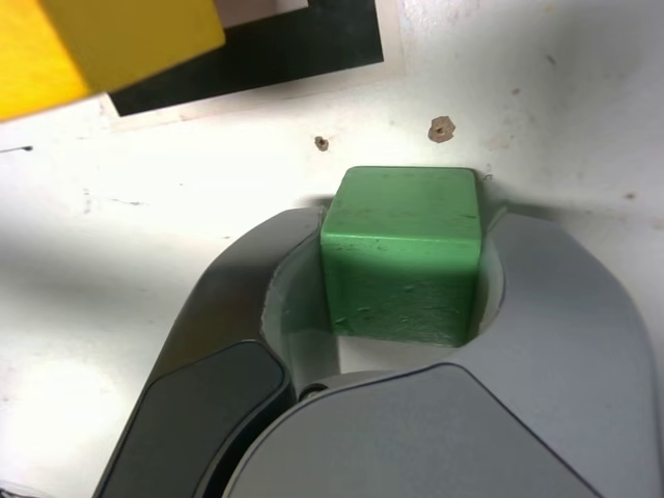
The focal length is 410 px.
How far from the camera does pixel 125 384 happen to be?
273 millimetres

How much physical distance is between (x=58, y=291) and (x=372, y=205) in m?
0.200

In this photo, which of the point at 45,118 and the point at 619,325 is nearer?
the point at 619,325

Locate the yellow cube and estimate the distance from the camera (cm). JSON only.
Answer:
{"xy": [92, 42], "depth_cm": 5.2}

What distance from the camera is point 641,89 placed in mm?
105

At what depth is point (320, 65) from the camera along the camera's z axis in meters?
0.121

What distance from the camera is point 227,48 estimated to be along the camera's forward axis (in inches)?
4.88

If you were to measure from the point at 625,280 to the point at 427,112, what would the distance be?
0.092 metres

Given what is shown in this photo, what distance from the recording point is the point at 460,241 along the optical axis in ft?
0.319

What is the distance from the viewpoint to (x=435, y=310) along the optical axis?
0.361 feet

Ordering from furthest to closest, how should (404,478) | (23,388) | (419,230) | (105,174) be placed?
(23,388), (105,174), (419,230), (404,478)

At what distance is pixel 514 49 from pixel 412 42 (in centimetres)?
2.7

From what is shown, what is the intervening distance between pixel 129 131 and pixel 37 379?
0.825 feet

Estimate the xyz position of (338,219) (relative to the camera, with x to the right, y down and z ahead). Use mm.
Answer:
(3, -8, 109)

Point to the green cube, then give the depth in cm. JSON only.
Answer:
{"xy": [402, 252], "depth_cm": 10.2}

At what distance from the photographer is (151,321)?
22.0 centimetres

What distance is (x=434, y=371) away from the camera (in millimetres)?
62

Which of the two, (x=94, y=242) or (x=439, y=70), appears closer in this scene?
(x=439, y=70)

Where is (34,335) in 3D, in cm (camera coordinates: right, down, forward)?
(-19.2, 5.6, 26.2)
